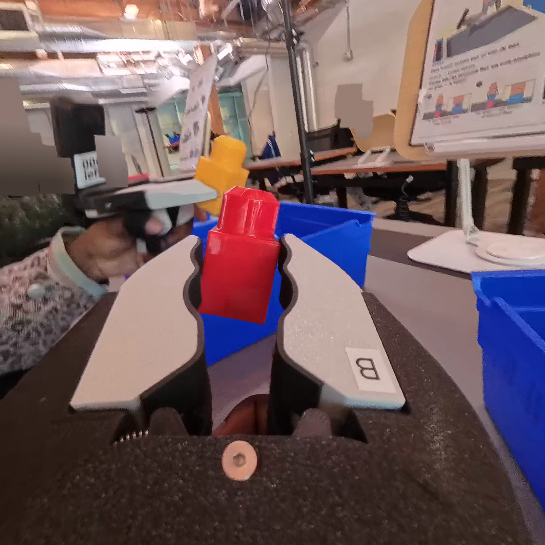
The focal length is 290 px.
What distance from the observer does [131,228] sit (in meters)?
0.244

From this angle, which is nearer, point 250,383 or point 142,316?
point 142,316

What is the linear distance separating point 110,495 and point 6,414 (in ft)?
0.103

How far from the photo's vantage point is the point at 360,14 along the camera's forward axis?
452.9cm

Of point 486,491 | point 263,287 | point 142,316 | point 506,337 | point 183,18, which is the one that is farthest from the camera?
point 183,18

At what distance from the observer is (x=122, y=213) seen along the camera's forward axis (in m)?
0.256

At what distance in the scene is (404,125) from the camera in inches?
18.83

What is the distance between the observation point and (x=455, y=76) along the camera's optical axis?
1.348 ft

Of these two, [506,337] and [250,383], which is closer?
[506,337]

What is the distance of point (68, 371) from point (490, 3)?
0.560 meters

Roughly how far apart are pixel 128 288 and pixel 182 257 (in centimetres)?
2.3

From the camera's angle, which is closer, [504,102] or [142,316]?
[142,316]

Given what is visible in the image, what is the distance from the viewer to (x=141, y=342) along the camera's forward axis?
7.4 centimetres

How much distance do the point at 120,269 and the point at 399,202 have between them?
214.1 centimetres

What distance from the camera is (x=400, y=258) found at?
0.497 m

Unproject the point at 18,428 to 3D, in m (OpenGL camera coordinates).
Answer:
(-0.050, -0.031, -0.054)

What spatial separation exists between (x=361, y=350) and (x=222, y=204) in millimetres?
80

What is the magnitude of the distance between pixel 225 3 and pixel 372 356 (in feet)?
19.774

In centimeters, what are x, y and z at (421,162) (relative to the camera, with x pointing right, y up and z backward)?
(82.7, 62.5, -172.5)

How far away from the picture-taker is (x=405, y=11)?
406.1 centimetres

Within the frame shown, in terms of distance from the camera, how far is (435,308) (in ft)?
1.181

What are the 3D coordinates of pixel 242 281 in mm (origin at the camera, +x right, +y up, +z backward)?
(-14, -4, -126)

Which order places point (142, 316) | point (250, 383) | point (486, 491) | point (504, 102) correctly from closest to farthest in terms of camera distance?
1. point (486, 491)
2. point (142, 316)
3. point (250, 383)
4. point (504, 102)
